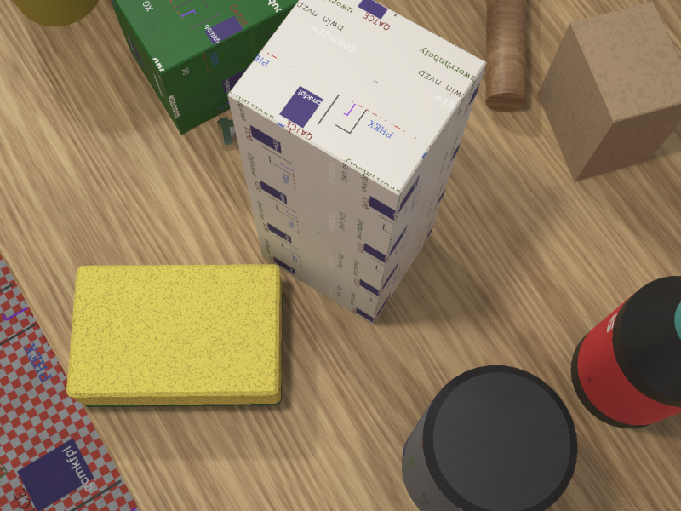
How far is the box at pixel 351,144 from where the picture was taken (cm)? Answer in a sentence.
The box at pixel 351,144 sits about 33.9 cm away.
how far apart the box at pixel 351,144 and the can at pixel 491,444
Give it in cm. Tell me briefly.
Somewhere around 14.2 cm.
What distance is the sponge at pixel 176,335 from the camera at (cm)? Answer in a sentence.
It's roughly 48.2 cm from the lens.
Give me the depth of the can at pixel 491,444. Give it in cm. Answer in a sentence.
That's 38.3 cm.
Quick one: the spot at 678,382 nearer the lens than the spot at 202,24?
yes
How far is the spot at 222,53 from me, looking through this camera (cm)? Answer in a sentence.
It's about 50.4 cm away.
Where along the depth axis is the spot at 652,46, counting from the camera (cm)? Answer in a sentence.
That's 49.0 cm.
